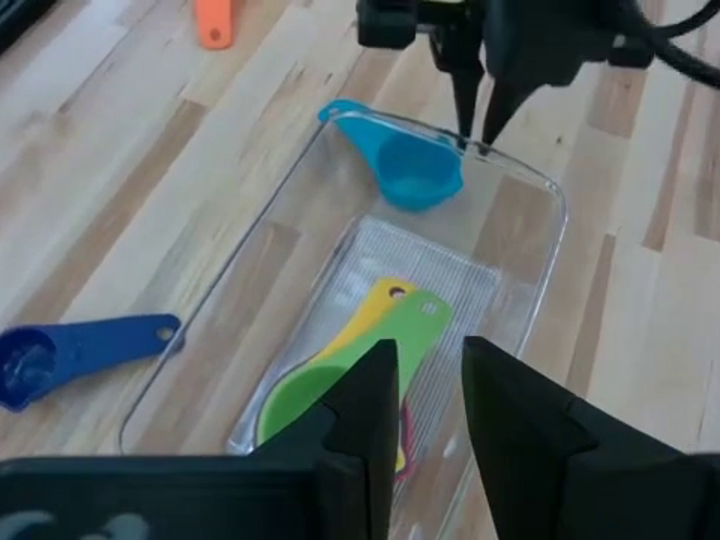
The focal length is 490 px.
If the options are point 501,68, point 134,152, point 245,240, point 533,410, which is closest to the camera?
point 533,410

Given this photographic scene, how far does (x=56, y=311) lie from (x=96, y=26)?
310mm

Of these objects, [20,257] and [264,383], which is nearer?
[264,383]

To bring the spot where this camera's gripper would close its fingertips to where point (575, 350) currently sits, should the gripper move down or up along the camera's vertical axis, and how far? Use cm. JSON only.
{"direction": "down", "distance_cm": 3.7}

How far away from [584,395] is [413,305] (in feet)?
0.466

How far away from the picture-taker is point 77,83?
473 millimetres

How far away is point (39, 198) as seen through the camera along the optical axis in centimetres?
41.9

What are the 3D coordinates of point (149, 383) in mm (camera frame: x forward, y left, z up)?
(347, 148, -80)

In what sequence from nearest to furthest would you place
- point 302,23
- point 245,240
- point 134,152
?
1. point 245,240
2. point 134,152
3. point 302,23

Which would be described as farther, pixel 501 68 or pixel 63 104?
pixel 63 104

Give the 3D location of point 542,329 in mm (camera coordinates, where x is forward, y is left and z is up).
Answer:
(346, -132, -43)

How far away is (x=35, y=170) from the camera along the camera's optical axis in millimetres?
431

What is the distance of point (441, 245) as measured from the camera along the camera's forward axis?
378 mm

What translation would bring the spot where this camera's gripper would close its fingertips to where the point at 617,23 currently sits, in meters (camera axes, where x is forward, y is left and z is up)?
(0.118, -0.108, 0.139)

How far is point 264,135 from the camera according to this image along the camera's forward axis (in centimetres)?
43.4

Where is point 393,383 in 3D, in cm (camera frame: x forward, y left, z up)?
(8.4, -0.6, -2.0)

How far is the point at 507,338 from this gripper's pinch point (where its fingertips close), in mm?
254

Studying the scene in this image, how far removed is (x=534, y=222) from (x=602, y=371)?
0.407 ft

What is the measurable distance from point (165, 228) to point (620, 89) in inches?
16.48

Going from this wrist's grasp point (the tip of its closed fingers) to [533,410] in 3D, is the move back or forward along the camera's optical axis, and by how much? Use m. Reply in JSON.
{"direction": "back", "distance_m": 0.040}

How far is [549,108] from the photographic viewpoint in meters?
0.429

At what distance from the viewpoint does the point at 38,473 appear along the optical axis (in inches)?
1.42

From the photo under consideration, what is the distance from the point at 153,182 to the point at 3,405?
0.647ft

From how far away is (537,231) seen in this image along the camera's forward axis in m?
0.378

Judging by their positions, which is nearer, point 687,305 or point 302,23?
point 687,305

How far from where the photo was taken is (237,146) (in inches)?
16.97

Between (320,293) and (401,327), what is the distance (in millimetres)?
102
